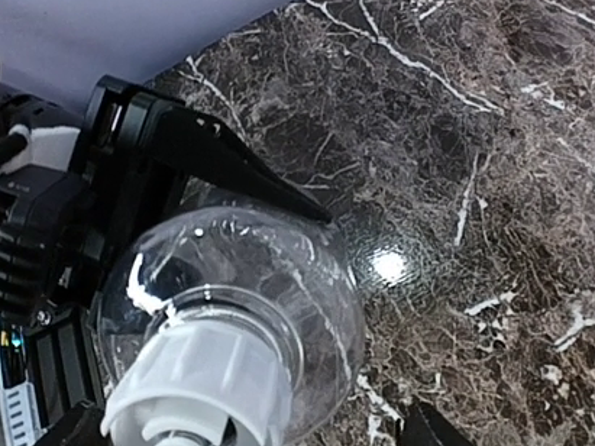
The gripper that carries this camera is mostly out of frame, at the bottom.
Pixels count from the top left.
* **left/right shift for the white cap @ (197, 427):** left: 9mm
